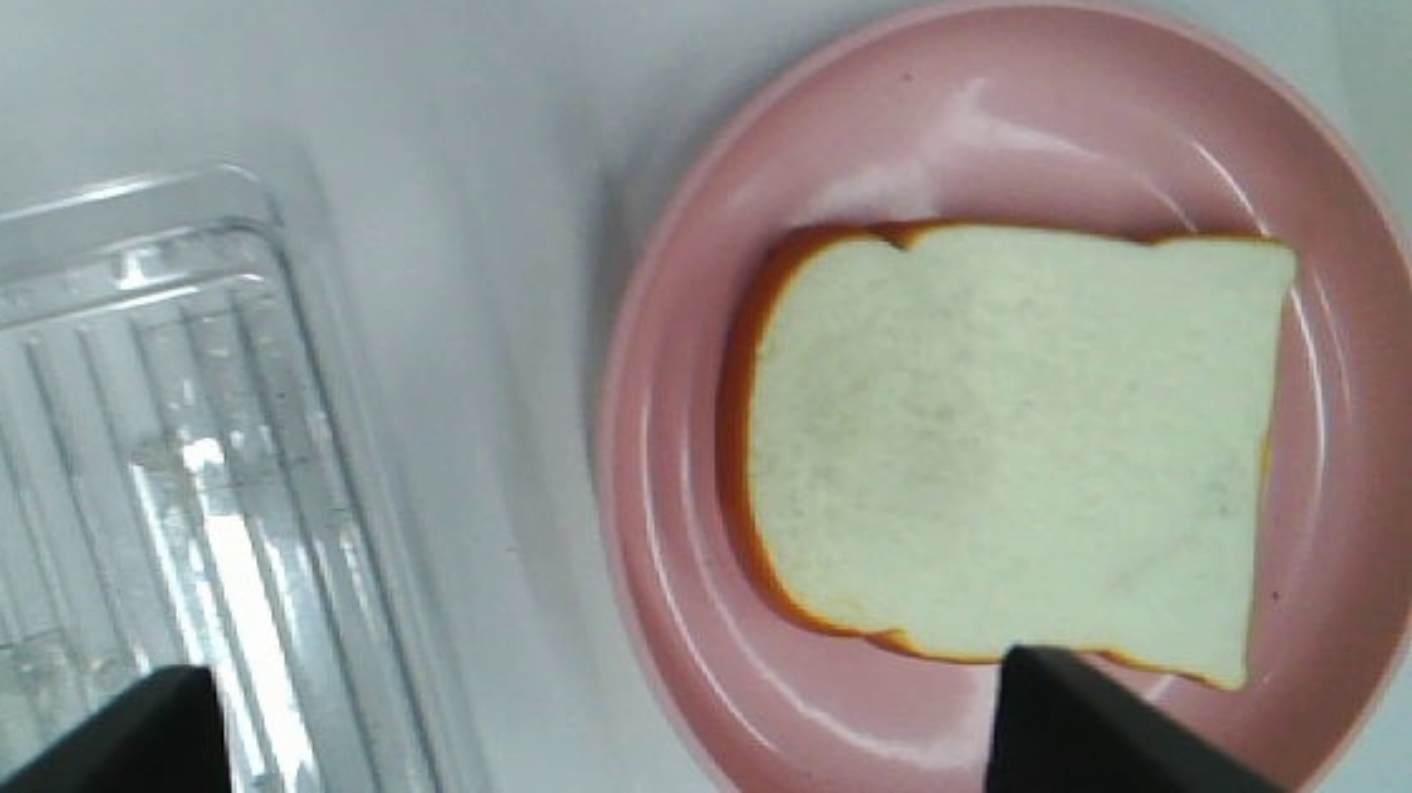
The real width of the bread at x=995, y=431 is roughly 130 millimeters.
